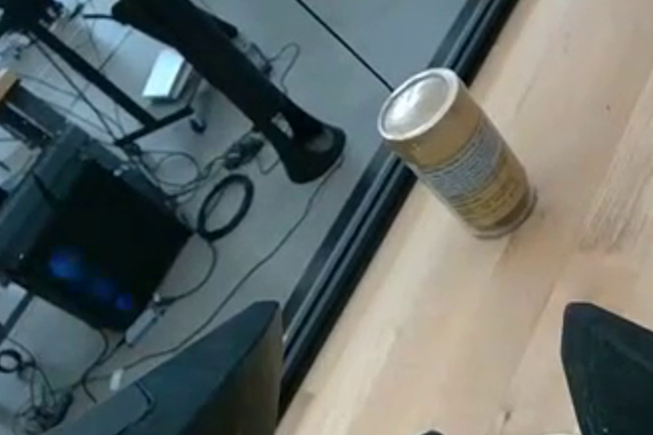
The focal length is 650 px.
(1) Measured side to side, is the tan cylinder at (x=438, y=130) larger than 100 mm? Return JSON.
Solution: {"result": false}
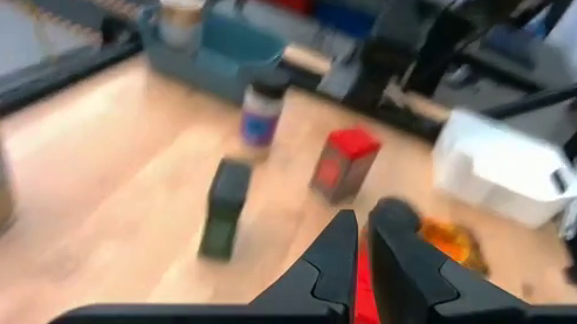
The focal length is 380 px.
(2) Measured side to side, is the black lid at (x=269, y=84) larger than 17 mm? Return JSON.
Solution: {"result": true}
